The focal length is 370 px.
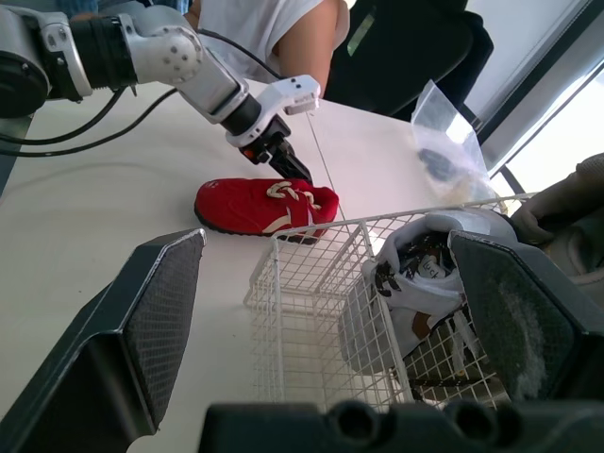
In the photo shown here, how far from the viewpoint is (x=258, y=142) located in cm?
42.7

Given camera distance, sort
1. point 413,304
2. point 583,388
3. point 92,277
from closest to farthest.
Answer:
point 583,388
point 413,304
point 92,277

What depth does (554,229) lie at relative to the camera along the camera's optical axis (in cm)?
23.5

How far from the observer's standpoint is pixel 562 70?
1.01 meters

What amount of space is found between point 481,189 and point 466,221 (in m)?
0.47

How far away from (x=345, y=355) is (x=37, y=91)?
1.028 feet

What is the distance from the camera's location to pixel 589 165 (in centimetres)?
20.3

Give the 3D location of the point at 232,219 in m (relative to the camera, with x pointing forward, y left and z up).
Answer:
(0.406, 0.077, 0.004)

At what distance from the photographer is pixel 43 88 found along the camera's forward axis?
275 mm

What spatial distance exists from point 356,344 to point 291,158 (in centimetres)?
25.3

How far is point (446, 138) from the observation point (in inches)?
27.66

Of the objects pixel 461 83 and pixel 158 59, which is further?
pixel 461 83

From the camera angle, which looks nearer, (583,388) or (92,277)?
(583,388)

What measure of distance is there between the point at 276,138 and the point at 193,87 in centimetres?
11.1

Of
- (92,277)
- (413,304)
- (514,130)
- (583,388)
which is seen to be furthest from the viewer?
(514,130)

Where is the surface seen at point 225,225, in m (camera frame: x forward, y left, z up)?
(0.406, 0.086, -0.002)

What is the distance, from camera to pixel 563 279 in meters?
0.07

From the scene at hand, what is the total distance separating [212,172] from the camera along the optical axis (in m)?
0.47

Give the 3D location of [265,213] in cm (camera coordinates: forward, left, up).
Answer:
(41.3, 4.2, 1.1)

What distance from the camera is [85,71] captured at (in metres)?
0.30

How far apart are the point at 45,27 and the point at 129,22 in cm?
6.0

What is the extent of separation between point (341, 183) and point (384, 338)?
34.9cm

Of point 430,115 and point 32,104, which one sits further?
point 430,115
